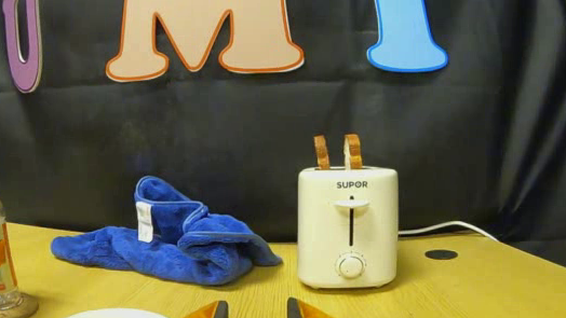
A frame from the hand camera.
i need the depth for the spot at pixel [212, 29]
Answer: Roughly 610 mm.
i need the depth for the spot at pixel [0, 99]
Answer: Roughly 608 mm.
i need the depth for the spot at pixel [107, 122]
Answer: Roughly 626 mm.
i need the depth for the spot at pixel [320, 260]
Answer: Roughly 405 mm.
